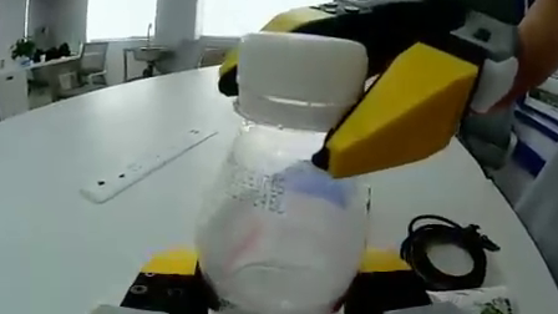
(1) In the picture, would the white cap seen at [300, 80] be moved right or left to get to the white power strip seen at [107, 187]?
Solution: left
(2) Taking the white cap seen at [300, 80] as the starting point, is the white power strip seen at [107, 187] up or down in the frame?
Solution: down
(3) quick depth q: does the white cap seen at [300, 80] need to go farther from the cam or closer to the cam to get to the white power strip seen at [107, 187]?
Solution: farther
